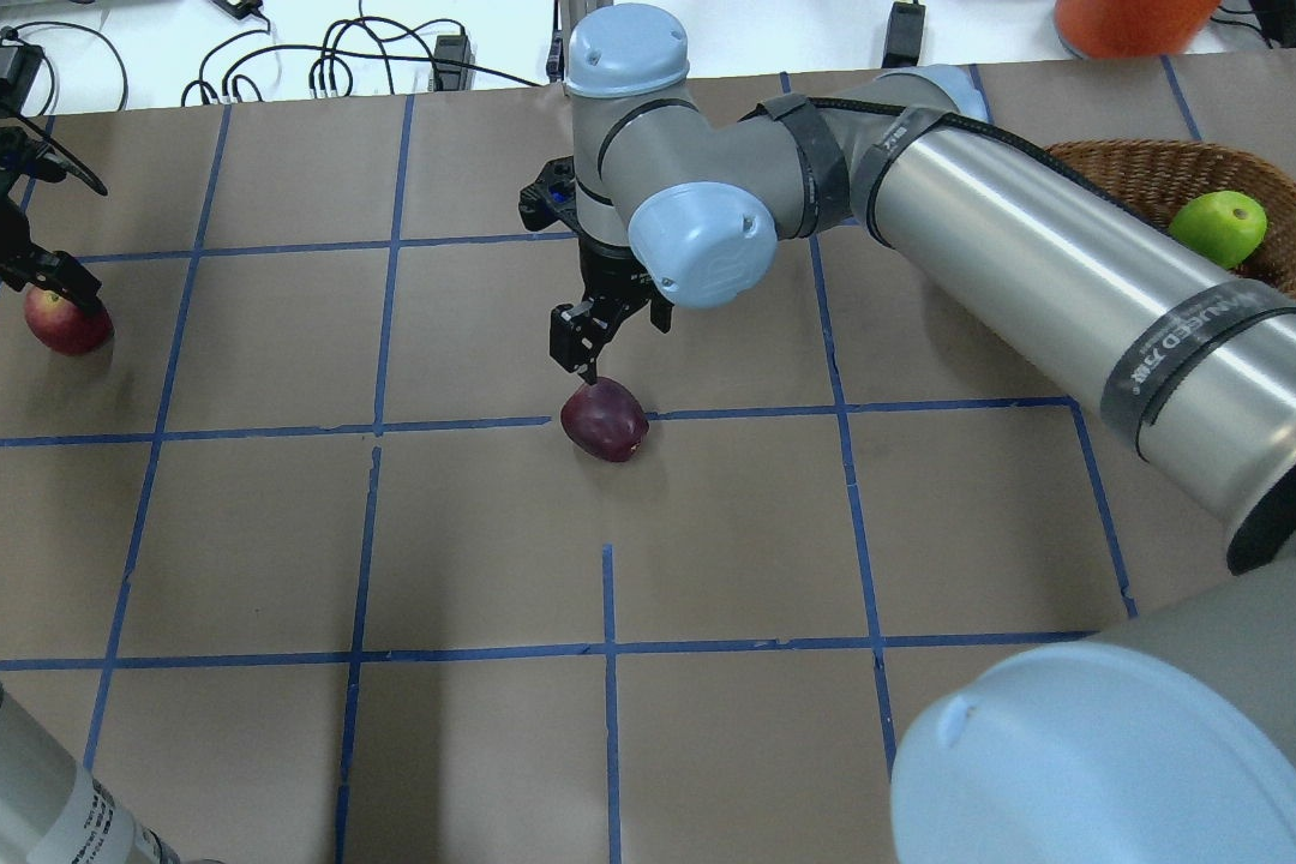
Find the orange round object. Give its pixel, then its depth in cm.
(1107, 29), 109.7 cm
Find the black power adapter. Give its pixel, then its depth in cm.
(905, 29), 117.0 cm
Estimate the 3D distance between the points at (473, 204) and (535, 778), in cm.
64.3
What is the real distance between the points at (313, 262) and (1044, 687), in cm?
92.7
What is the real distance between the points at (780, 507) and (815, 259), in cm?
30.0
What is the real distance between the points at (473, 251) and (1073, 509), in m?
0.693
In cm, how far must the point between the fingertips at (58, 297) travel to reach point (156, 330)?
10.0
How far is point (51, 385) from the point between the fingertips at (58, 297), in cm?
10.6
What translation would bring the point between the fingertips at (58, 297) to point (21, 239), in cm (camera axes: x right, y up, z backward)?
3.9, 3.5, 11.7
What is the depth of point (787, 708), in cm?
75.5
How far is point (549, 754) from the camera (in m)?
0.750
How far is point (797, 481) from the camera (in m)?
0.844
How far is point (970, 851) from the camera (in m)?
0.225
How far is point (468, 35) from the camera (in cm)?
122.1
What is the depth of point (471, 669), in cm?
78.5
